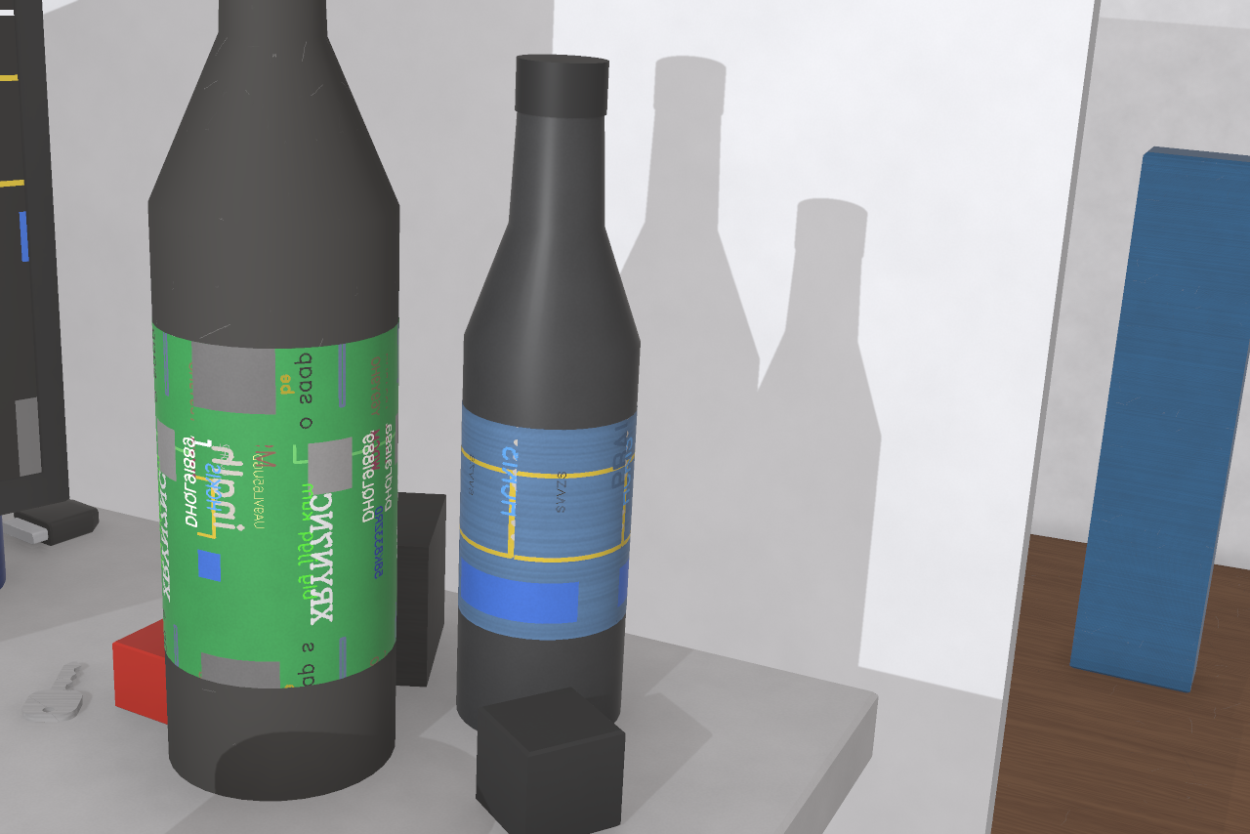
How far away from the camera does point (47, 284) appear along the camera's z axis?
1.641 feet

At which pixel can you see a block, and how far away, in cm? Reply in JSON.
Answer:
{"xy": [550, 765], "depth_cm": 49.4}

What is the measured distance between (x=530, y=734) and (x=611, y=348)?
0.415 ft

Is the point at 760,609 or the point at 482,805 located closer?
the point at 482,805

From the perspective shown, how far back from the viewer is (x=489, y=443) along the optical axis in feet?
1.76

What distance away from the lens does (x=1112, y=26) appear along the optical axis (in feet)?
8.16

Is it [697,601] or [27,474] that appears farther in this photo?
[697,601]

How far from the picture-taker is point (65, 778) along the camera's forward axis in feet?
1.73

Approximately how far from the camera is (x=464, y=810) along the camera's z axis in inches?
20.53

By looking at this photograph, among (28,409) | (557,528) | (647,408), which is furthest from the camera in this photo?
(647,408)

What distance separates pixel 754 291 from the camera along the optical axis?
2.799ft

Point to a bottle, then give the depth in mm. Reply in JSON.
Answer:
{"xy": [549, 417], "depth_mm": 529}

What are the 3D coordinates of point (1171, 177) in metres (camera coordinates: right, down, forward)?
(0.682, -0.299, 2.030)

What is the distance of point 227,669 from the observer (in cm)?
50.8

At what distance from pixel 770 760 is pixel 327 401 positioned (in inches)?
7.89

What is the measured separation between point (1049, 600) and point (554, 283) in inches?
82.12

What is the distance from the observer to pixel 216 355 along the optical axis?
47.8 centimetres

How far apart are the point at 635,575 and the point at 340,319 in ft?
1.54

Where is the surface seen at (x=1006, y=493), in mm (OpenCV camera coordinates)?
(193, 39, 824)
